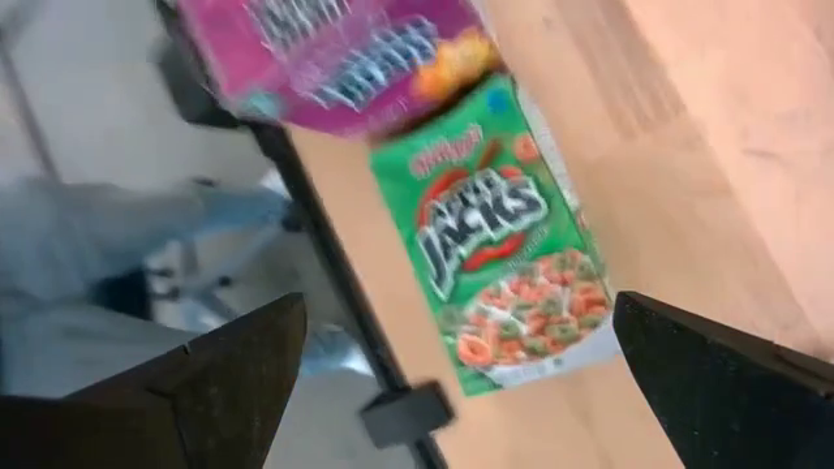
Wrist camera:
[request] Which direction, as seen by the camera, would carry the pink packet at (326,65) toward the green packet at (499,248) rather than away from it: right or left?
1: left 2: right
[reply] 2
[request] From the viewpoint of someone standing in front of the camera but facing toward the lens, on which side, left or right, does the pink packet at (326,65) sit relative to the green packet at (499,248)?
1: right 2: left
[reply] 1
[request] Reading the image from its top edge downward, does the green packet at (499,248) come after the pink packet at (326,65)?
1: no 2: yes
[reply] 2
